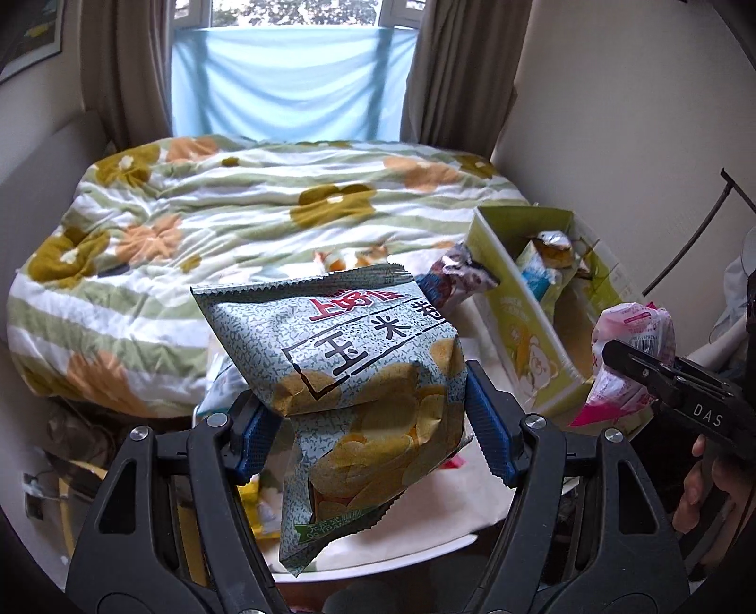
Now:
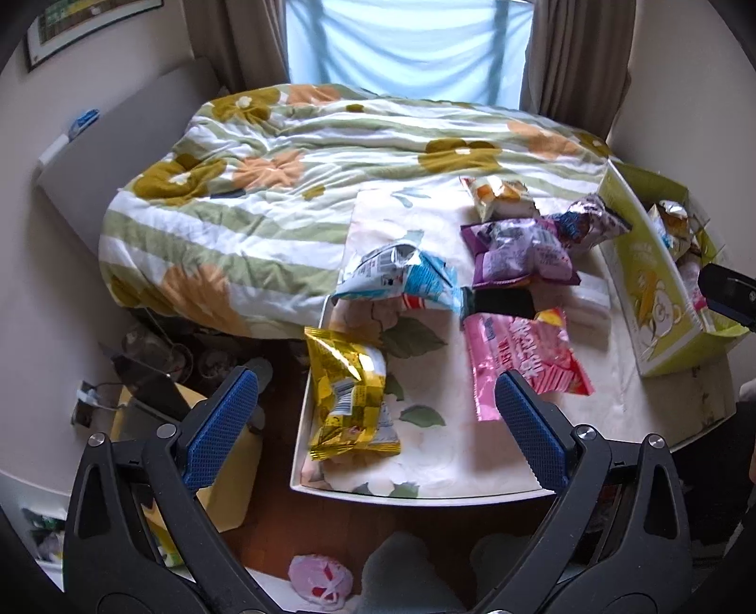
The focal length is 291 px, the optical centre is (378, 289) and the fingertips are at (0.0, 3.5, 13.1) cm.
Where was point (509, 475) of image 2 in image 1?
[400, 541]
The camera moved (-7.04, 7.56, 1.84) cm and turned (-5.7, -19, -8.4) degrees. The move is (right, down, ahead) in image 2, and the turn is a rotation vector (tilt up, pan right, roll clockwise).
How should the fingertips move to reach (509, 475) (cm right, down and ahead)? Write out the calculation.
Match in image 1: (400, 541)
Lens distortion: too large to triangulate
Depth ≈ 22.6 cm
Right of the camera ≈ 13.2 cm
Down from the camera ≈ 18.7 cm
Offset = (right, down, depth) − fingertips = (13.2, 18.7, 22.6) − (0.0, 3.5, 13.1) = (13.2, 15.2, 9.5) cm
If I closed now, would that point be between the fingertips? no
